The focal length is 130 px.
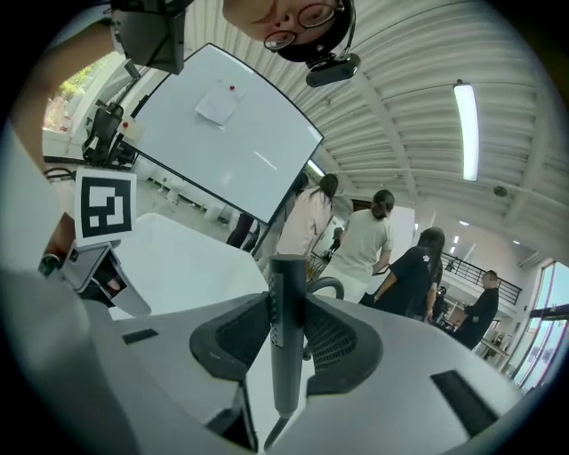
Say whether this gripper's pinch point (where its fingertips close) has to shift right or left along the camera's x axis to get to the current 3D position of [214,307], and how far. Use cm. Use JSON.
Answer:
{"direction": "left", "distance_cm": 3.8}

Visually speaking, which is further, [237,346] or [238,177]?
[238,177]

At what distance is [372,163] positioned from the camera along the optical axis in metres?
2.311

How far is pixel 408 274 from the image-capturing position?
0.675 m

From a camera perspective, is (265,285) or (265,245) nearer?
(265,285)

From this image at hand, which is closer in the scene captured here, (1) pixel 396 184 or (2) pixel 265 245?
(2) pixel 265 245

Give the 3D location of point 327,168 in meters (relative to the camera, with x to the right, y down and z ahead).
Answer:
(1.033, -1.559, 3.199)

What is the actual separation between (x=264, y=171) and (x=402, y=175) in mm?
2711

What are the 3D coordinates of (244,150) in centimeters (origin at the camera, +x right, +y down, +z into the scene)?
(-27.4, -49.6, 75.6)

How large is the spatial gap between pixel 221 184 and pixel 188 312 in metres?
0.848

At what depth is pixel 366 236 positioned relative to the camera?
2.879ft

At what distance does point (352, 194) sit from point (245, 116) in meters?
3.542

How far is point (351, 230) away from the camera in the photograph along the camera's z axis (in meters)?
0.978

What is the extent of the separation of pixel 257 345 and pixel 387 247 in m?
1.090

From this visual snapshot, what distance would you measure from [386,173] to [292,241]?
8.645 ft

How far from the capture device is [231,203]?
2.720 feet

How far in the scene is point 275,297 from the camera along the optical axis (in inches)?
3.88

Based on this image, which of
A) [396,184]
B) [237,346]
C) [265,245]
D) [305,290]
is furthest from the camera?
[396,184]

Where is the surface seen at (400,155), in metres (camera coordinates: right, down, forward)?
(1.742, -1.127, 1.549)

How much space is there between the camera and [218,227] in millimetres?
3010

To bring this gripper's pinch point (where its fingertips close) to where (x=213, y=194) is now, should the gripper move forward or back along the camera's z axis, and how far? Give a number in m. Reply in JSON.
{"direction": "forward", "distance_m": 0.650}

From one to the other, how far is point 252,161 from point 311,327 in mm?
917

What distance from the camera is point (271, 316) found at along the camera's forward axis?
3.94 inches

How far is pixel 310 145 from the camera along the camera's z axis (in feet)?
3.165

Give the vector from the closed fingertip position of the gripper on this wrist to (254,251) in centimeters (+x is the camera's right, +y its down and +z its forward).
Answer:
(-25.0, 12.1, 92.2)

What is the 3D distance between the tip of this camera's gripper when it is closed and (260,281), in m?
0.670

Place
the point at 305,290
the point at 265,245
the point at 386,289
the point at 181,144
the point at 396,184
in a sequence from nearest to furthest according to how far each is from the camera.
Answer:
the point at 305,290
the point at 181,144
the point at 386,289
the point at 265,245
the point at 396,184
